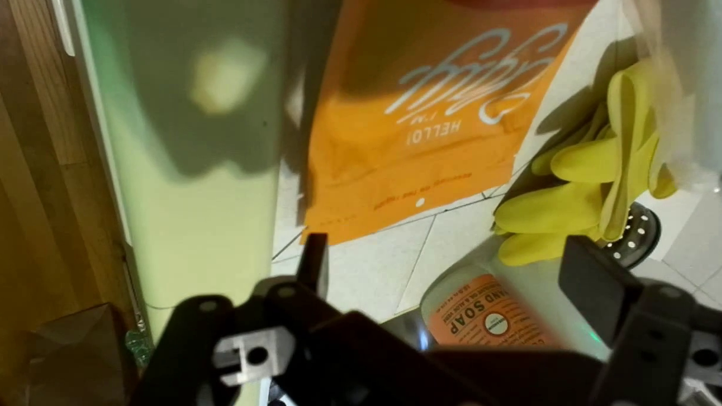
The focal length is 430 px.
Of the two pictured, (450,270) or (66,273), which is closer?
(450,270)

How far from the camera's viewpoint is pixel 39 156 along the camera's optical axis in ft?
3.410

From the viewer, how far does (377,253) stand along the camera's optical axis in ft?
0.862

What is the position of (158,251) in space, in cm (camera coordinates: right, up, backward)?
(-7.5, -1.8, -16.1)

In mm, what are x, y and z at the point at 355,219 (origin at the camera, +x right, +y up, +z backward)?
(-2, -8, -201)

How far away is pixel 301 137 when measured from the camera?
0.170 metres

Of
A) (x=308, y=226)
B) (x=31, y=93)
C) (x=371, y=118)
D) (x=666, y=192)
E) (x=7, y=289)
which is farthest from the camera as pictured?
(x=7, y=289)

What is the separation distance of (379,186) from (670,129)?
110mm

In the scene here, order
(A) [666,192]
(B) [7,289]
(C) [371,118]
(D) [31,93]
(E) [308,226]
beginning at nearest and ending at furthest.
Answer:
(C) [371,118] < (E) [308,226] < (A) [666,192] < (D) [31,93] < (B) [7,289]

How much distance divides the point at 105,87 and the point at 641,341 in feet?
0.462

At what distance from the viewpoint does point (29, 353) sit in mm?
1306

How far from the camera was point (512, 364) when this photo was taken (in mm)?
91

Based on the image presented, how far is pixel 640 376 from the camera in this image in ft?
0.254

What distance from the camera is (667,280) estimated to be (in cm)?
53.8

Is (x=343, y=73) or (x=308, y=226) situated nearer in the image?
(x=343, y=73)

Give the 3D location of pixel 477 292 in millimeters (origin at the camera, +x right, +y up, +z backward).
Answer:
(86, -66, -320)

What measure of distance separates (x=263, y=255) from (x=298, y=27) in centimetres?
10.3

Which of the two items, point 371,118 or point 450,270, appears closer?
point 371,118

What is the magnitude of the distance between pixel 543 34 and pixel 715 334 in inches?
4.14

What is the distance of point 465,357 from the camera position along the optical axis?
0.308 feet

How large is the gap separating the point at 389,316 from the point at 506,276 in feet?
0.323

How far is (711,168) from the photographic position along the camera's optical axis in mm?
131

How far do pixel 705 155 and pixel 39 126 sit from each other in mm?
1219
